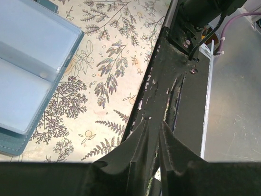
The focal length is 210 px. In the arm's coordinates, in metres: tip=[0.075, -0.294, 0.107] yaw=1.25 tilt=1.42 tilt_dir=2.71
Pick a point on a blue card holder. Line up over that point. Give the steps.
Blue card holder: at (1, 63)
Spot straight below the gripper: (100, 151)
Offset right in the image: about -0.108 m
Offset up in the image: about 0.059 m
Image right, in the arm's axes = (cos(yaw), sin(yaw)) = (cos(1.25), sin(1.25)) = (0.315, 0.949)
Image up, in the arm's axes = (-sin(yaw), cos(yaw)) = (-0.949, 0.315)
Move = offset right * image right + offset up * image up = -0.108 * (0.315, 0.949) + 0.059 * (-0.949, 0.315) = (-0.090, -0.084) m
Goal = tip + move = (0.075, -0.294) + (-0.090, -0.084) = (-0.015, -0.378) m
Distance to move = sqrt((-0.090)^2 + (-0.084)^2) = 0.123 m
Lined up already (within 0.02 m)? 0.123 >= 0.02, so no
